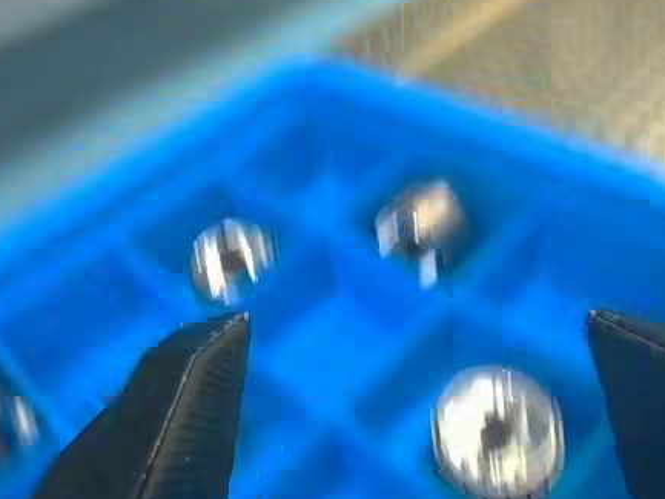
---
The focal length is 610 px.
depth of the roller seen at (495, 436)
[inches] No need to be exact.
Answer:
6
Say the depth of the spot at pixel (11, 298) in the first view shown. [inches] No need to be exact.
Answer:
8
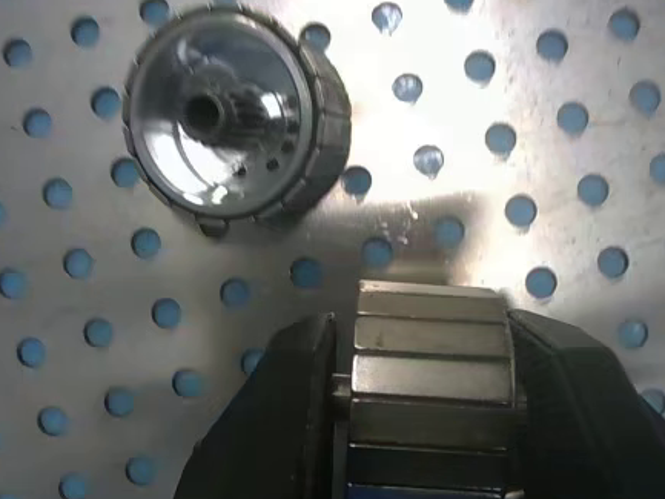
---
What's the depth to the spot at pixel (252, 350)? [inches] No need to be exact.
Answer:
5
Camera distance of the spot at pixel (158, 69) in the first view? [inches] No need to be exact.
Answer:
15
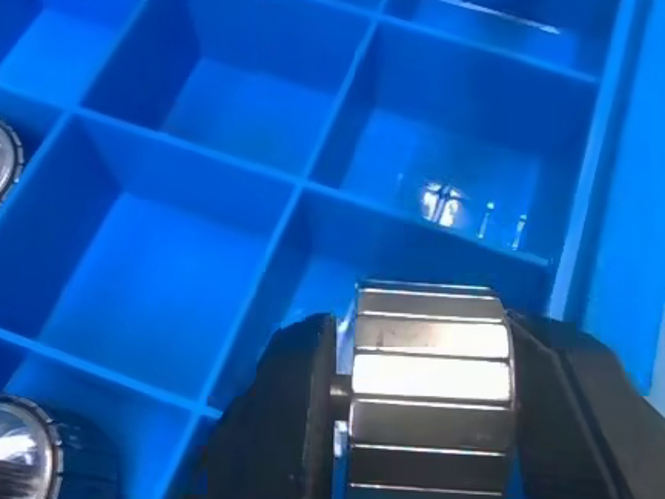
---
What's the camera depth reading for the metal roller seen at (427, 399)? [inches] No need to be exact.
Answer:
3
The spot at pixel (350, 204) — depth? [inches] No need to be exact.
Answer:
5
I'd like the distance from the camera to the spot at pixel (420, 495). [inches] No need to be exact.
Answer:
3
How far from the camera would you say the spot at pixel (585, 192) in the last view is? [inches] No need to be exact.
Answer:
5
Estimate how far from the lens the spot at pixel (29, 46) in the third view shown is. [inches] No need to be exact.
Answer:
8
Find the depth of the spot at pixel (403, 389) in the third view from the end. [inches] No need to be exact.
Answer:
7
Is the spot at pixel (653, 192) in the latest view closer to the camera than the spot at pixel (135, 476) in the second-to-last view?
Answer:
Yes
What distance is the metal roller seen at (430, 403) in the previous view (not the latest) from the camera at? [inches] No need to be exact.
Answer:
3
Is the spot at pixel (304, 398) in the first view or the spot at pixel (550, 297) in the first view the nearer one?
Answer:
spot at pixel (304, 398) in the first view
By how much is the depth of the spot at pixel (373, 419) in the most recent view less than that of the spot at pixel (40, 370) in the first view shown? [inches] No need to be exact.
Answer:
5
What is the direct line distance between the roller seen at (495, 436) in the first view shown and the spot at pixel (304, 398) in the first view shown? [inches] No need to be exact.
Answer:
2
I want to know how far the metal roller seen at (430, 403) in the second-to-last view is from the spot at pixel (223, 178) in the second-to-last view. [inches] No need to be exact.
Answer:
2
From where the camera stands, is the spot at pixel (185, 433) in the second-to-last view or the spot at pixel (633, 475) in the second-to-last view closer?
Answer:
spot at pixel (633, 475) in the second-to-last view
